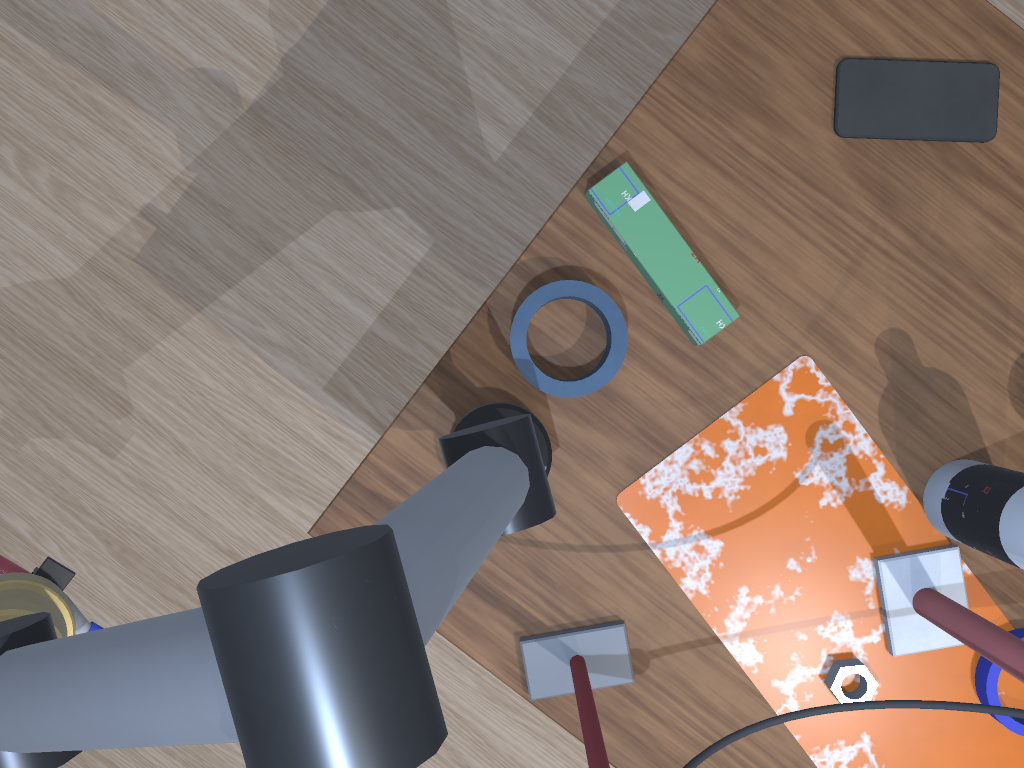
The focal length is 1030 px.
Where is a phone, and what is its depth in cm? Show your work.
Position in the image: (916, 100)
Edge pixels: (835, 97), (998, 103)
Apparent size = sqrt((998 - 835)^2 + (103 - 97)^2) = 163 px
Real size ≈ 15.0 cm
Depth = focal length * real size / apparent size = 1030 * 15.0 / 163 = 94.8 cm
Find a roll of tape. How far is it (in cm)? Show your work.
Position in the image: (612, 334)
Edge pixels: (543, 390), (595, 286)
Apparent size = sqrt((595 - 543)^2 + (390 - 286)^2) = 116 px
Real size ≈ 10.3 cm
Depth = focal length * real size / apparent size = 1030 * 10.3 / 116 = 91.5 cm
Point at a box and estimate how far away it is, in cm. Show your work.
Position in the image: (661, 254)
Edge pixels: (604, 178), (717, 331)
Apparent size = sqrt((717 - 604)^2 + (331 - 178)^2) = 190 px
Real size ≈ 17.0 cm
Depth = focal length * real size / apparent size = 1030 * 17.0 / 190 = 92.2 cm
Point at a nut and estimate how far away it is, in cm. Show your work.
Position in the image: (844, 670)
Edge pixels: (825, 683), (873, 678)
Apparent size = sqrt((873 - 825)^2 + (683 - 678)^2) = 48 px
Real size ≈ 4.3 cm
Depth = focal length * real size / apparent size = 1030 * 4.3 / 48 = 92.3 cm
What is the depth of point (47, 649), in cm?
50.1
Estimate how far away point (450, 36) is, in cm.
184.5
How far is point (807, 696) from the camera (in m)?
0.969
